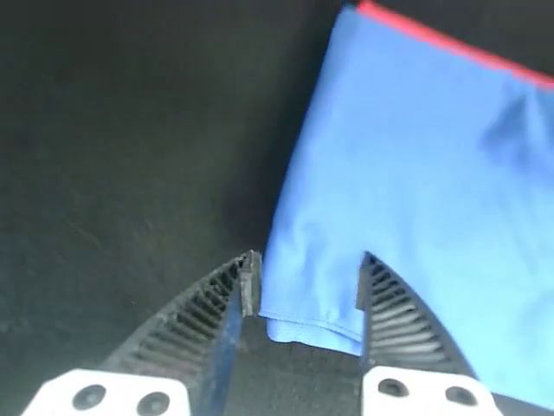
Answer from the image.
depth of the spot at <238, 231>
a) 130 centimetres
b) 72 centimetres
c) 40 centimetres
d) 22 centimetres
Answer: d
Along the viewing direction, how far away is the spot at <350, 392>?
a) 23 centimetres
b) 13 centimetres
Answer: a
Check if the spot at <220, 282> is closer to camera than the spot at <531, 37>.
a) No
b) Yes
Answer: b
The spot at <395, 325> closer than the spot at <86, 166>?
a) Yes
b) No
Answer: a
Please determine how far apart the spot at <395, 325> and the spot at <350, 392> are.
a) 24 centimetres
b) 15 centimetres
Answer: b
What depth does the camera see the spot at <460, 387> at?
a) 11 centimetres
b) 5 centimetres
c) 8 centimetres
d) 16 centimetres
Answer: c
